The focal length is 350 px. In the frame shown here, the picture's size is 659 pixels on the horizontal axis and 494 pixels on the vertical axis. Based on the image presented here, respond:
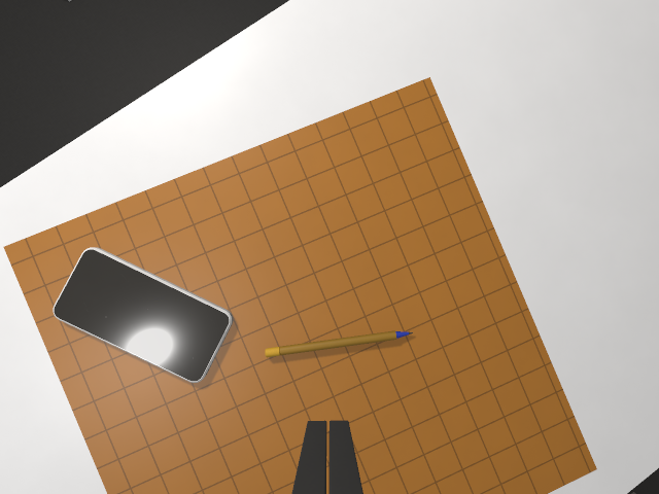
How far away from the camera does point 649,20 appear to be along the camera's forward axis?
350mm

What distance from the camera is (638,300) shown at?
0.342 meters

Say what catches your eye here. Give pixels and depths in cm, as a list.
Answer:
- phone (143,314): 32.1 cm
- pen (334,343): 32.5 cm

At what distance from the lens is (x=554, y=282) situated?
34.0 cm

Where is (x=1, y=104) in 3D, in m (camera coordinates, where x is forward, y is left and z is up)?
(1.179, 1.075, 0.467)

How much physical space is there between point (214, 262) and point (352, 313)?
0.139m

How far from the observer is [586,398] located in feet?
1.108

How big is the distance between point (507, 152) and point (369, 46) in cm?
17.2

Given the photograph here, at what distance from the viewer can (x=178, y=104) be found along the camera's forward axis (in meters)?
0.335

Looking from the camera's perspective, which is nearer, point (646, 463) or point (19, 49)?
point (646, 463)

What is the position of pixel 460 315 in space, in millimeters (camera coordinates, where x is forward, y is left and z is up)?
(337, -128, -67)

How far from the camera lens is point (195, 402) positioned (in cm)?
32.8

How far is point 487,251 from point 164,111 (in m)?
0.338

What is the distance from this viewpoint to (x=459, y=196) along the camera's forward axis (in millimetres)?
340

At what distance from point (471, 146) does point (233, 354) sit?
1.000ft

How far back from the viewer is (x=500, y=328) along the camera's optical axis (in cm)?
33.7

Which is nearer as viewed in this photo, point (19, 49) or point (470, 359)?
point (470, 359)
